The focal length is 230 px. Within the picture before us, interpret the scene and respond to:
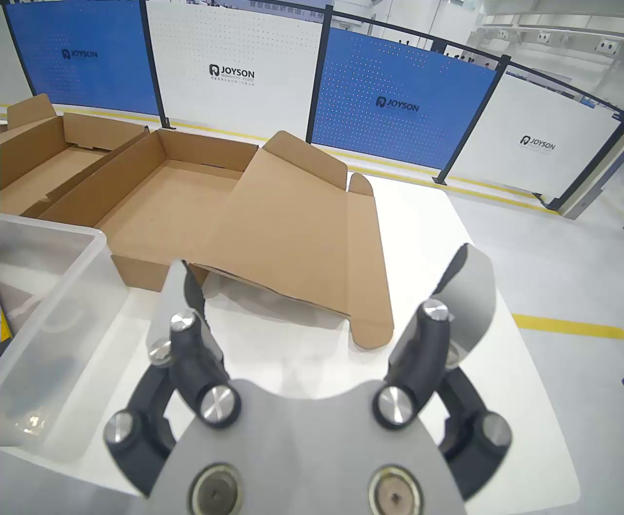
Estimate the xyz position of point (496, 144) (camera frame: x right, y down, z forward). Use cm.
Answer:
(177.7, -99.0, 214.9)

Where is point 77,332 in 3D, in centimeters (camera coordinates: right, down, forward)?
(-22.0, 8.0, 20.4)

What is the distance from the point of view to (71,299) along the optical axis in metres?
0.19

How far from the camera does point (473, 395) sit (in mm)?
72

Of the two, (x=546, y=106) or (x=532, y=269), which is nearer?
(x=532, y=269)

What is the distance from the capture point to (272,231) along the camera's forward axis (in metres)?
0.33

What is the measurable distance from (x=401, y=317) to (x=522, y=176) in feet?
9.86

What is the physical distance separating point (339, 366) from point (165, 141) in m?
0.53

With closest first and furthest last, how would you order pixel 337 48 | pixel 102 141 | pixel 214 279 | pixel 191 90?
1. pixel 214 279
2. pixel 102 141
3. pixel 337 48
4. pixel 191 90

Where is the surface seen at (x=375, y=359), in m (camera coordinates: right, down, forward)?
(0.079, 0.137, 0.284)

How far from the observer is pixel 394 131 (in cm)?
222.0

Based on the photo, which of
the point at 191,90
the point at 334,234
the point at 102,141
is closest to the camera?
the point at 334,234

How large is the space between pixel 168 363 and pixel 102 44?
3181mm

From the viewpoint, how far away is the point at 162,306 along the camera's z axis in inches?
3.39

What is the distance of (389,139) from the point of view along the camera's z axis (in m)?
2.29

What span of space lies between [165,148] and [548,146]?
3.13 metres

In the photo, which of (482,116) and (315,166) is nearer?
(315,166)

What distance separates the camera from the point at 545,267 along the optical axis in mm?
1690

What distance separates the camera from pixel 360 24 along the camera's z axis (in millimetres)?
1786

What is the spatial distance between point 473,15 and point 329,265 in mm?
3326

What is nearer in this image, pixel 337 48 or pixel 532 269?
pixel 532 269

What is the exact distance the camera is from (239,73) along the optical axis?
2010 millimetres

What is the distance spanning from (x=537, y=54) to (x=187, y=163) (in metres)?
3.61
